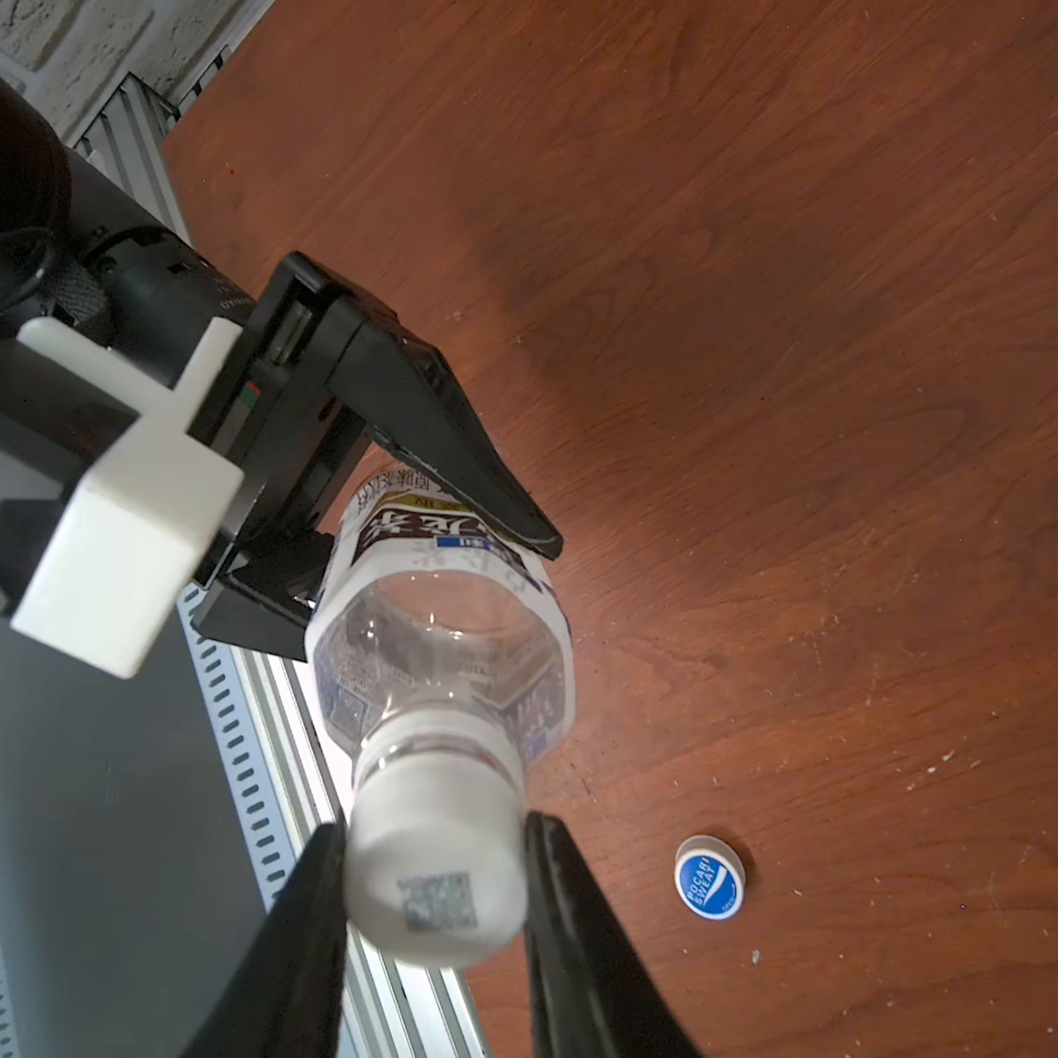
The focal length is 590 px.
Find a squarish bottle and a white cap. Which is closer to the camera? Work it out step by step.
Squarish bottle: pixel (404, 714), depth ~ 11.4 cm
White cap: pixel (433, 861), depth ~ 9.0 cm
Depths: 9.0 < 11.4
Closer to the camera: white cap
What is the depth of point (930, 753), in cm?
28.1
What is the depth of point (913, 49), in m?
0.311
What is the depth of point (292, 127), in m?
0.466
